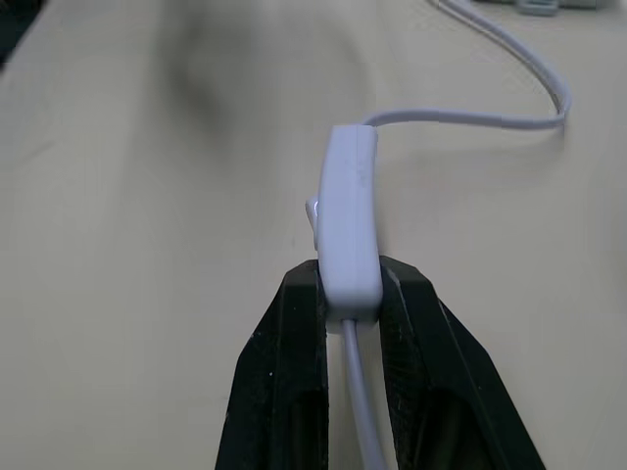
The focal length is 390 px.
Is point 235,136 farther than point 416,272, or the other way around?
point 235,136

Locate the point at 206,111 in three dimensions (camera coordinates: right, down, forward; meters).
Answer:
(-0.051, -0.062, 0.192)

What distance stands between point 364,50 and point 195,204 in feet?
0.436

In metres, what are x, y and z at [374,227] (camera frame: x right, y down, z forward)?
(0.016, -0.002, 0.091)

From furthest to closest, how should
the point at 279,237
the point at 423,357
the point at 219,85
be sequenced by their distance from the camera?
1. the point at 219,85
2. the point at 279,237
3. the point at 423,357

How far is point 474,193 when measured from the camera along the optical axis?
168mm

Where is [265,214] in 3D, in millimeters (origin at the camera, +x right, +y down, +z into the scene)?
(-18, -8, 161)

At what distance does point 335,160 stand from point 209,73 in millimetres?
137

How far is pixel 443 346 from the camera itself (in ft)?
0.212

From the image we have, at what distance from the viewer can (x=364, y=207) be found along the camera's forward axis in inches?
3.65

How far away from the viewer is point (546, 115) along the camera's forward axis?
192mm

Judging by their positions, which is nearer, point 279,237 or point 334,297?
point 334,297

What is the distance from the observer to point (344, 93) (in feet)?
0.652

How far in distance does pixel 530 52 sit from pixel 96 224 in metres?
0.245

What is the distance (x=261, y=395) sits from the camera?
60 millimetres

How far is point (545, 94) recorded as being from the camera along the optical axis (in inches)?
7.87

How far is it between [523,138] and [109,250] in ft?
0.631

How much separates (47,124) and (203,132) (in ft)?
0.260

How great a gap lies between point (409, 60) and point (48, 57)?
204 mm

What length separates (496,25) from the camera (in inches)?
9.16

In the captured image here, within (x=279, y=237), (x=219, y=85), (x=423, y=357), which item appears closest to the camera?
(x=423, y=357)

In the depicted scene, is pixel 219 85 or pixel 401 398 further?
pixel 219 85

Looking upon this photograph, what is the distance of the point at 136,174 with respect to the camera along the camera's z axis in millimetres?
172
